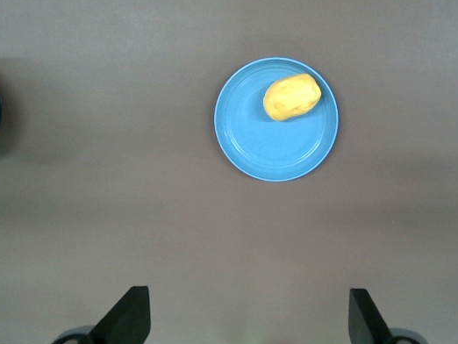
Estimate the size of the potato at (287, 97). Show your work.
Physical size ≈ 9.0 cm
Edge pixels: (263, 106), (320, 87)
Apparent size = √((320 - 263)² + (106 - 87)²) = 60 px
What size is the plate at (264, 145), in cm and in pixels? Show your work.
Physical size ≈ 20.1 cm
Edge pixels: (213, 119), (339, 119)
Apparent size = 339 - 213 = 126 px
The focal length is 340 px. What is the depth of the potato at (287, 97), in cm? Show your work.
Distance = focal length × physical size / apparent size = 340 × 9.0 / 60 = 51.0 cm
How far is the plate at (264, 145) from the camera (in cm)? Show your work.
Distance = focal length × physical size / apparent size = 340 × 20.1 / 126 = 54.2 cm
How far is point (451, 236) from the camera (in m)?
0.61
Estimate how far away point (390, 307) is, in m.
0.65
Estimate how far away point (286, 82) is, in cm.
50.5
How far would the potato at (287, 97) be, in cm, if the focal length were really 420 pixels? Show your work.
Distance = focal length × physical size / apparent size = 420 × 9.0 / 60 = 63.0 cm
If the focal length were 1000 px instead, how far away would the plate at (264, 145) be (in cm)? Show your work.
Distance = focal length × physical size / apparent size = 1000 × 20.1 / 126 = 159.5 cm
